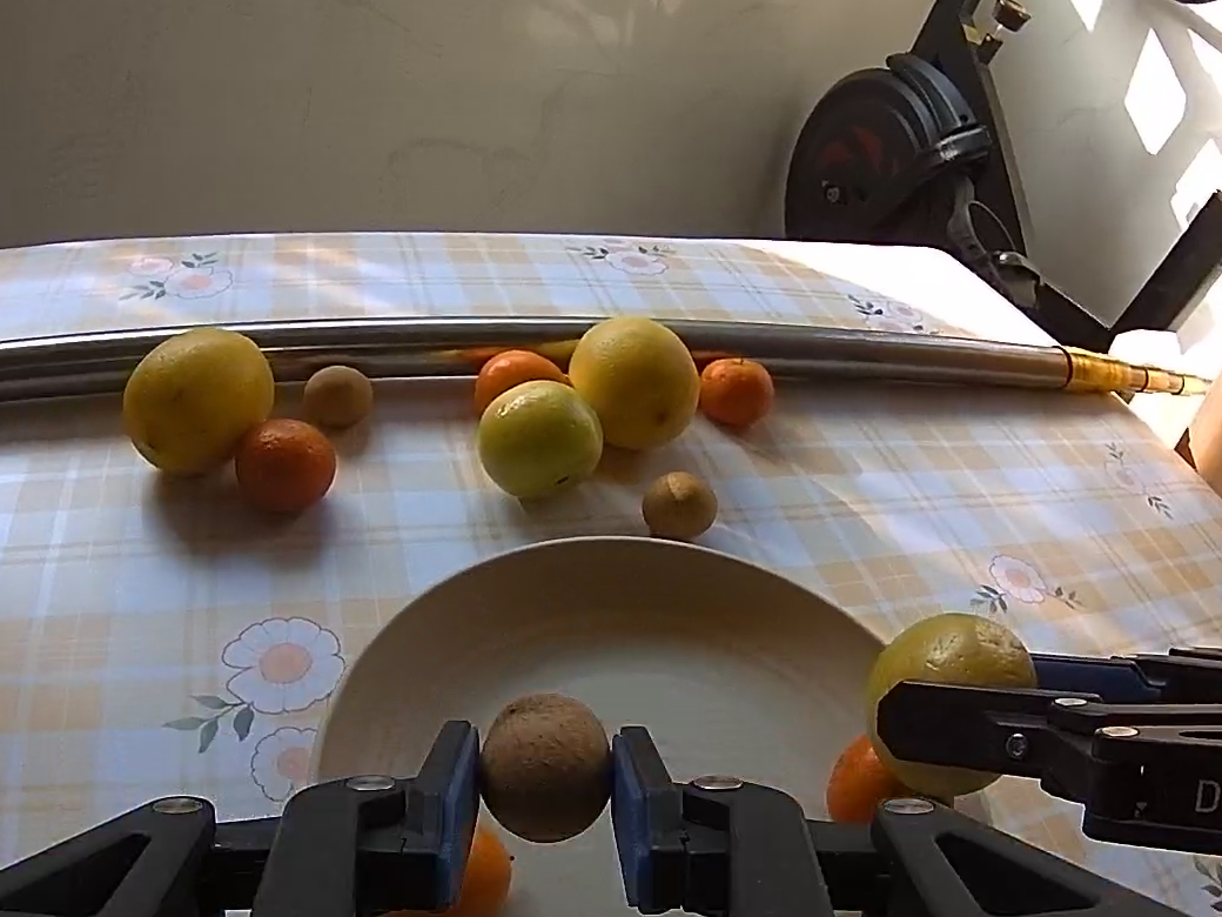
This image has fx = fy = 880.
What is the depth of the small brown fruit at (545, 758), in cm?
14.9
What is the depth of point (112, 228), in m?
1.334
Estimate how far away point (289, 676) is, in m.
0.272
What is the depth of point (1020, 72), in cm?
120.0
